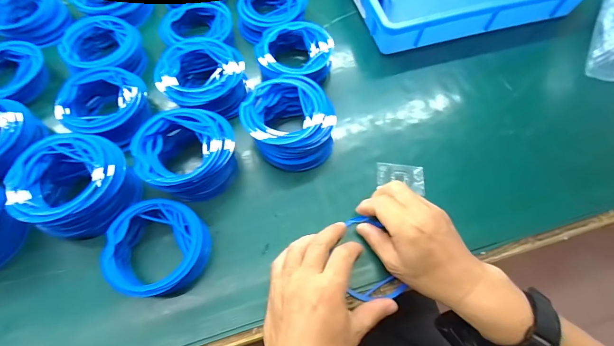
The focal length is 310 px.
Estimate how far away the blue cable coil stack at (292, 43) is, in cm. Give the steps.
Edges: (254, 46), (334, 46)
Physical size ≈ 11.5 cm
Size in the image = 334 - 254 = 80 px
Depth = focal length × physical size / size in the image = 310 × 11.5 / 80 = 44.6 cm
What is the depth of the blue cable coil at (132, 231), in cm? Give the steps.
Edges: (102, 250), (211, 250)
Physical size ≈ 11.8 cm
Size in the image = 211 - 102 = 109 px
Depth = focal length × physical size / size in the image = 310 × 11.8 / 109 = 33.6 cm
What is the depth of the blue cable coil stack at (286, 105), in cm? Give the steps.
Edges: (239, 118), (336, 118)
Physical size ≈ 12.4 cm
Size in the image = 336 - 239 = 97 px
Depth = focal length × physical size / size in the image = 310 × 12.4 / 97 = 39.6 cm
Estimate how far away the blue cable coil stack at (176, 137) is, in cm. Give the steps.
Edges: (129, 148), (235, 148)
Physical size ≈ 12.7 cm
Size in the image = 235 - 129 = 106 px
Depth = focal length × physical size / size in the image = 310 × 12.7 / 106 = 37.1 cm
